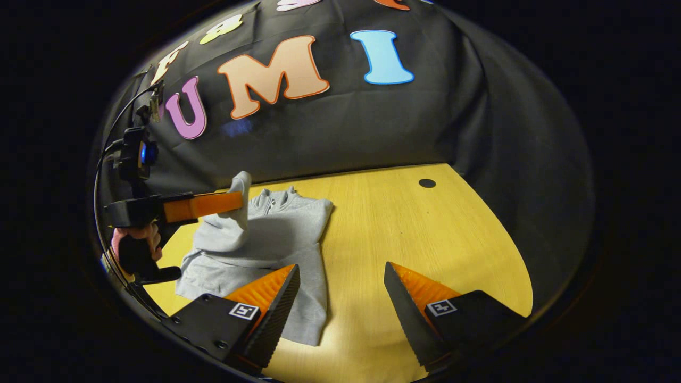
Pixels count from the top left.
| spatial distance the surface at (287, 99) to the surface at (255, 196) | 42.8 centimetres |
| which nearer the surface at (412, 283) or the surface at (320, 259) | the surface at (412, 283) |
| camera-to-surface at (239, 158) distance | 59.5 centimetres |
